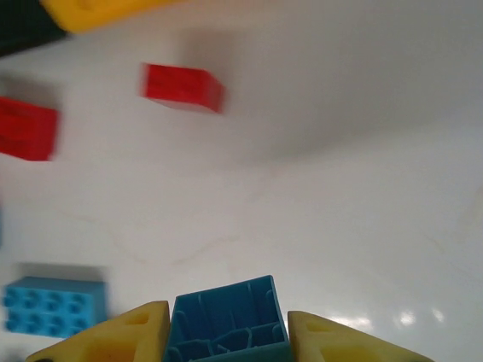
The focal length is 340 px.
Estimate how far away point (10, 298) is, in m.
0.210
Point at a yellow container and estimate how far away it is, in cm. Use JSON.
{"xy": [77, 16], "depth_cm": 16.2}
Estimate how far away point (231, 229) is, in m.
0.197
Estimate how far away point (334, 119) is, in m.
0.178
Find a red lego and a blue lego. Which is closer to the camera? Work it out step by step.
Red lego: at (6, 125), depth ~ 19.3 cm
Blue lego: at (228, 360), depth ~ 7.0 cm
Comparison: 7.0 < 19.3
Closer to the camera: blue lego
